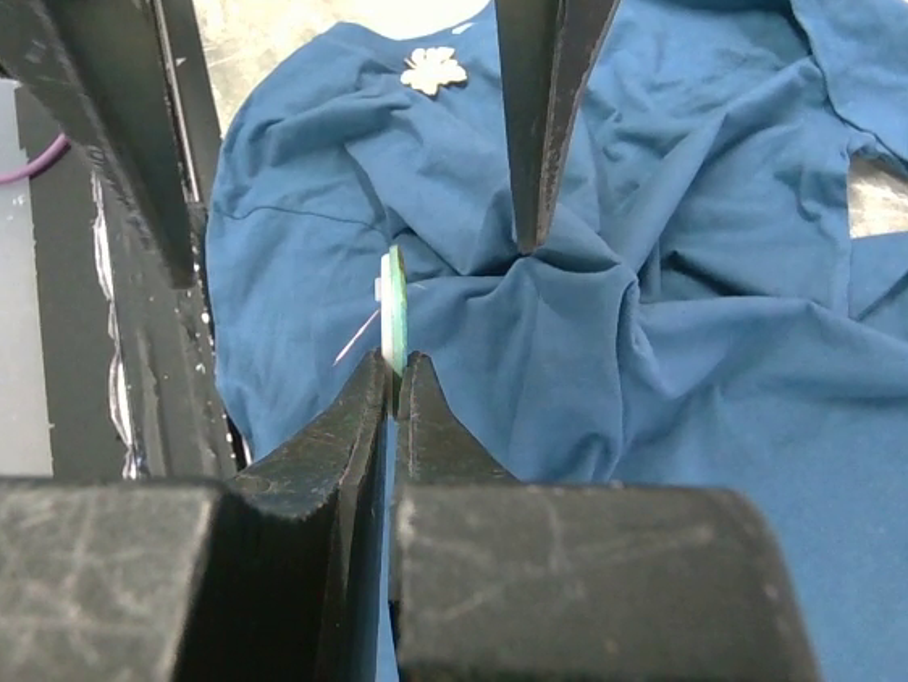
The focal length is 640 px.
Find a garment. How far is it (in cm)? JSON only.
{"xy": [666, 327], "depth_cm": 28.2}
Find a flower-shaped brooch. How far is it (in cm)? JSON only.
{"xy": [433, 67], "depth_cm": 43.3}
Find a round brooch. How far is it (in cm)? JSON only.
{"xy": [396, 311], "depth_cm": 14.1}
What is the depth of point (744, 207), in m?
0.35
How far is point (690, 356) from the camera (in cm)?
29.7
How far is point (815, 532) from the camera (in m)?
0.30
